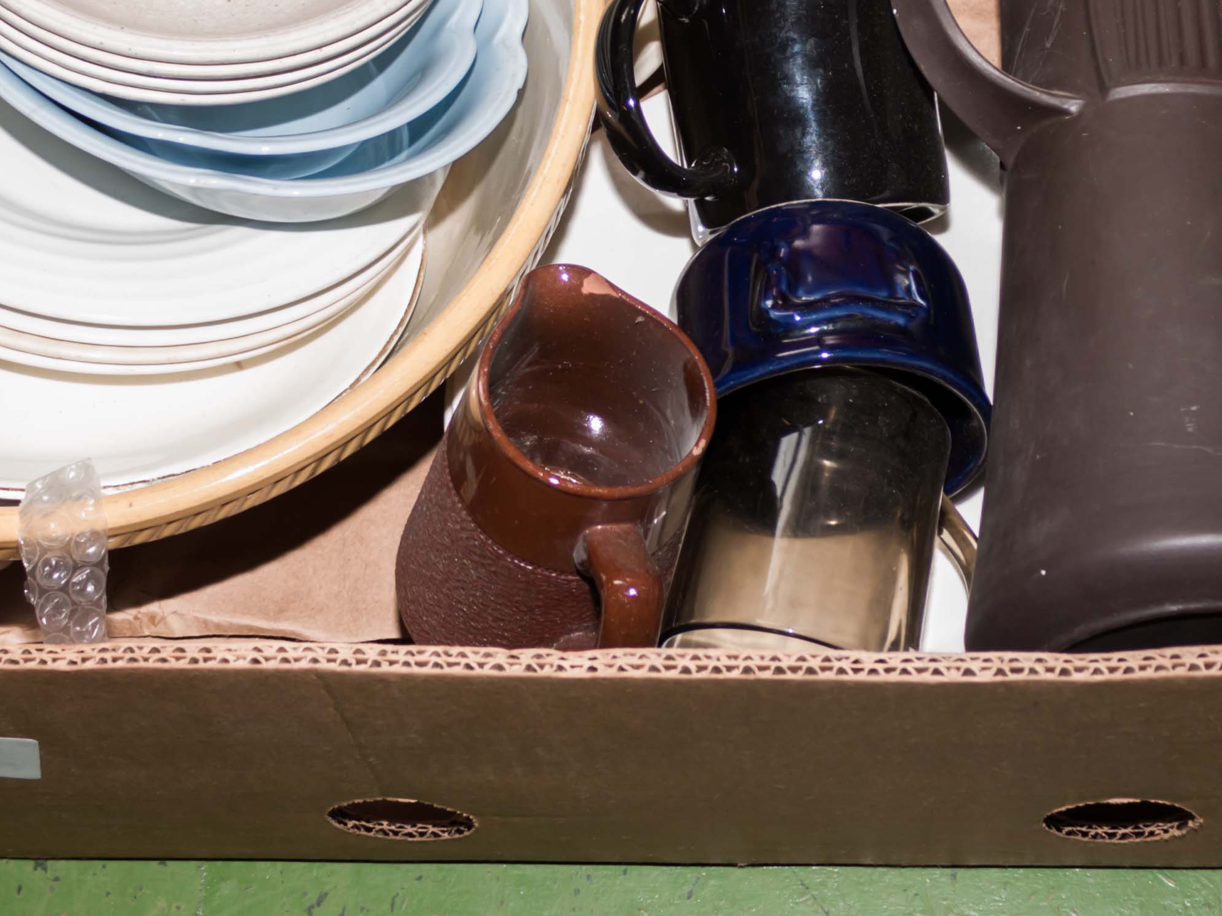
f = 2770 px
**Find the distance between the light blue dish located at (340, 166) and the camera. Report lengths in millimetres.**
About 759 mm.

